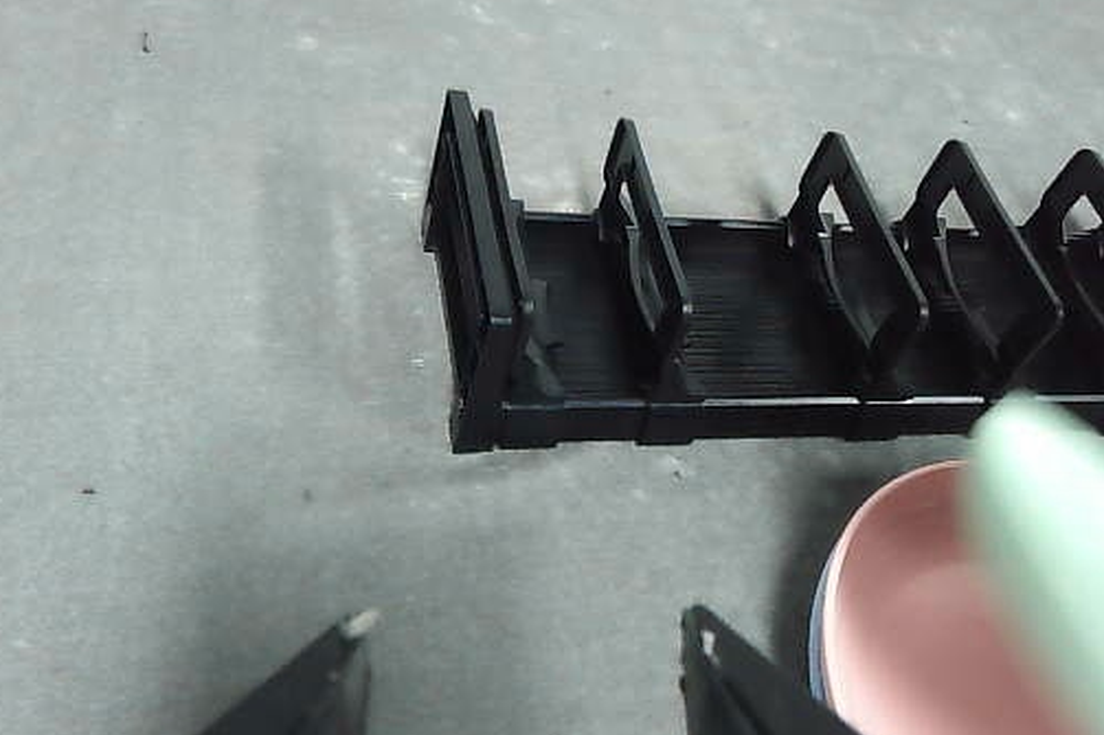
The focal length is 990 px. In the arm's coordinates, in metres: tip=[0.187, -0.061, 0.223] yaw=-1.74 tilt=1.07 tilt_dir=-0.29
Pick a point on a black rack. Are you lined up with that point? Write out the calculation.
Black rack: at (797, 328)
Where the gripper would land if it went straight down: below the picture
Offset right in the picture ≈ 0.160 m
Offset up in the picture ≈ 0.257 m
Picture right, in the arm's axes = (cos(yaw), sin(yaw)) = (cos(-1.74), sin(-1.74)) = (-0.168, -0.986)
Picture up, in the arm's axes = (-sin(yaw), cos(yaw)) = (0.986, -0.168)
Move = offset right * picture right + offset up * picture up = 0.160 * (-0.168, -0.986) + 0.257 * (0.986, -0.168) = (0.227, -0.201) m
Goal = tip + move = (0.187, -0.061) + (0.227, -0.201) = (0.414, -0.262) m
Distance to move = sqrt(0.227^2 + (-0.201)^2) = 0.303 m
Lined up (within 0.02 m)? 0.303 >= 0.02, so no
